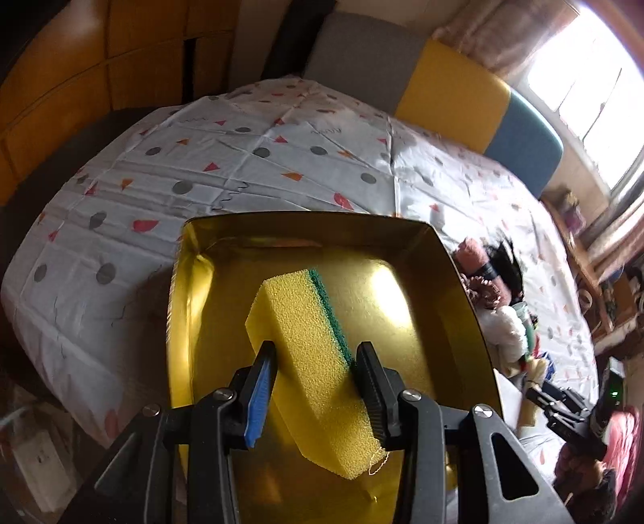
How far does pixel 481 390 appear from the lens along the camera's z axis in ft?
0.652

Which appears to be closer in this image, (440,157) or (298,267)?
(298,267)

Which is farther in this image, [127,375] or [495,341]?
[495,341]

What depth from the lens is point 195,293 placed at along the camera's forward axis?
0.221 meters

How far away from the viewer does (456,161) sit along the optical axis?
591 millimetres

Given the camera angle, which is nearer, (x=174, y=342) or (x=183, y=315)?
(x=174, y=342)

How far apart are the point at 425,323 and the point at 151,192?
15.39 inches

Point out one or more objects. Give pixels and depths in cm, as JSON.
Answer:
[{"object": "gold box", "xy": [442, 322], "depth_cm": 25.9}]

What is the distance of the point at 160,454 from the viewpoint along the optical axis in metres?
0.047

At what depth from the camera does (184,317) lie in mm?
193

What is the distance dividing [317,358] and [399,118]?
0.942 m

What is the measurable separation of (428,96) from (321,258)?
0.837 meters

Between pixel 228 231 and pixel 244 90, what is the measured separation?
0.603m

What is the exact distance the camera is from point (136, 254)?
0.224 metres

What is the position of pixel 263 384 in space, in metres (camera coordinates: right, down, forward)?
(-0.020, 0.038, 0.084)

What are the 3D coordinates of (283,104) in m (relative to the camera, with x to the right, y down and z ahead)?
(-0.081, -0.431, 0.486)

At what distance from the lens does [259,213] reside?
226 millimetres

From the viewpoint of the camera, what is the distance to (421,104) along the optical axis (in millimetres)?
668
